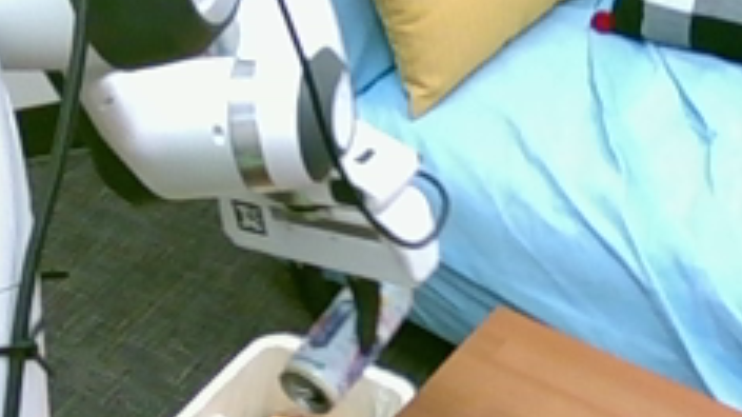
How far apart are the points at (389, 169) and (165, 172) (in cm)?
18.7
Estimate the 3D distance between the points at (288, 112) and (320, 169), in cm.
4.6
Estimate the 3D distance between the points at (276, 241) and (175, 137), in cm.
22.8
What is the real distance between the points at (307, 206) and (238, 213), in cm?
9.4
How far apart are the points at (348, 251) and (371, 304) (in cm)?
7.5
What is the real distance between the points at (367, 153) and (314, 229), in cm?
8.9
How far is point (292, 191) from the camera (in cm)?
98.7
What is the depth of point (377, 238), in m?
1.008
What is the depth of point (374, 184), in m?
0.963
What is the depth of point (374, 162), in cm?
97.9
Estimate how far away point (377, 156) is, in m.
0.984
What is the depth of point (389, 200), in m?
0.986
